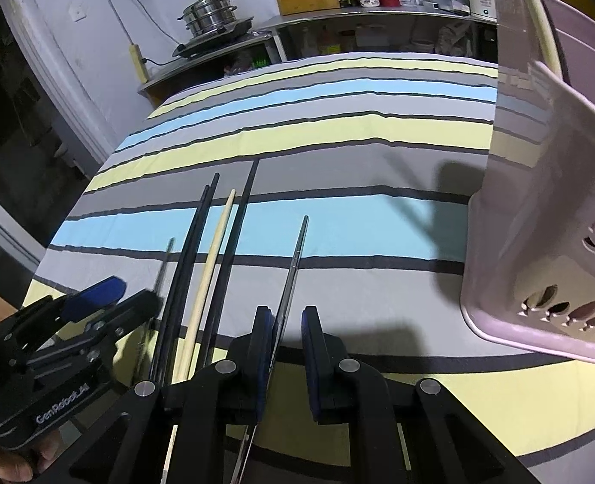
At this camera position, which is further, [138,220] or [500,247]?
[138,220]

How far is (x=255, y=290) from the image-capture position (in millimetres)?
144

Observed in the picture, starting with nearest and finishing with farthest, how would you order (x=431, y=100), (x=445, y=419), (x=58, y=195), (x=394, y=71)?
1. (x=445, y=419)
2. (x=431, y=100)
3. (x=394, y=71)
4. (x=58, y=195)

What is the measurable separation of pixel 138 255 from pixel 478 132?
0.310m

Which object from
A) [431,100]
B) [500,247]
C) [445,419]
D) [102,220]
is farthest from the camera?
[102,220]

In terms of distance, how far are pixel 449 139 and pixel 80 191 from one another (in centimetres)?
305.3

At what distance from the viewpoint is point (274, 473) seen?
0.276 ft

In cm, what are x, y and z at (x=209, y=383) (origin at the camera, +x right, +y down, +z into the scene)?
(-2.5, 4.2, 6.7)

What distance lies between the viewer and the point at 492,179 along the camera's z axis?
0.326 ft

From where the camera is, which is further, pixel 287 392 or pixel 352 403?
pixel 287 392

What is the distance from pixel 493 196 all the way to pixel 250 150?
7.90 inches

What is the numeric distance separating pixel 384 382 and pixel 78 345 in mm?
136

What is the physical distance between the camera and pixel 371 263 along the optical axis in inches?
5.34

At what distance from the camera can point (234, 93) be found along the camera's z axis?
0.356m

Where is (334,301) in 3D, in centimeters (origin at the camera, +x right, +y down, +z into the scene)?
(1.9, 3.0, 12.9)

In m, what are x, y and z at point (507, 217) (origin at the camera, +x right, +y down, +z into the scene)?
(0.076, -0.009, 0.073)

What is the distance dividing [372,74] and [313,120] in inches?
5.42

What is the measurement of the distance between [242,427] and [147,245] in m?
0.162

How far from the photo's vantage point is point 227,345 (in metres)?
0.129

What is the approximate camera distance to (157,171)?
0.877ft

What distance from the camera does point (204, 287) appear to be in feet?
0.507

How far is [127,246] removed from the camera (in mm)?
203
